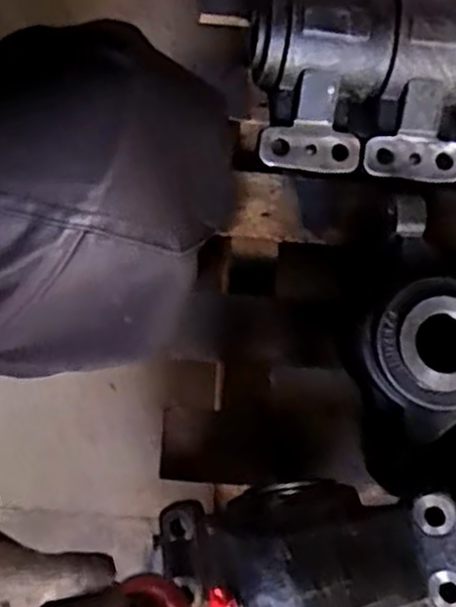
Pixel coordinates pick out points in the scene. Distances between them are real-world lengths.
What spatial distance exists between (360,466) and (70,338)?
1.342 ft

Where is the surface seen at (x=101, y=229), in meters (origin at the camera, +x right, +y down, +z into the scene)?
(-0.049, -0.029, 0.279)

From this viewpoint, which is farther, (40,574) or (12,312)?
(40,574)

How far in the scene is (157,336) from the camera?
0.327 meters

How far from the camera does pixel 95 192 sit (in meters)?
0.271

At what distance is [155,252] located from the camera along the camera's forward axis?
0.289m

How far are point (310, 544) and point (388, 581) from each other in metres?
0.063

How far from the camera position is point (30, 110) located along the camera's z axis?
27.2 centimetres

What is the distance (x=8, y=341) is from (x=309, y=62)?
0.355 meters

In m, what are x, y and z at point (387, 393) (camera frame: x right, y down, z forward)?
(0.120, 0.066, 0.590)

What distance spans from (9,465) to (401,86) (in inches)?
20.34

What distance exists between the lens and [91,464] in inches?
29.64

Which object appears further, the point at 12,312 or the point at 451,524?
the point at 451,524

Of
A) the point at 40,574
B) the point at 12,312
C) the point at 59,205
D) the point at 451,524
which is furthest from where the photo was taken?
the point at 451,524

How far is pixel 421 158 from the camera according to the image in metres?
0.618

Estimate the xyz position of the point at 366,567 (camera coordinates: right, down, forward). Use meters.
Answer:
(0.092, 0.176, 0.539)

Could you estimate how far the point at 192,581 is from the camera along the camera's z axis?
0.624m

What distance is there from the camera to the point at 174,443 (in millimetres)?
668

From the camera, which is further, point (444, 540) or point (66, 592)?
point (444, 540)

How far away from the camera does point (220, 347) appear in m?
0.667

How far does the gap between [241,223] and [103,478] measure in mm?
294

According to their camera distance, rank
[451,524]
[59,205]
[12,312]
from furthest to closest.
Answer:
[451,524] → [12,312] → [59,205]

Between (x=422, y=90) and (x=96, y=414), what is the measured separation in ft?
1.429
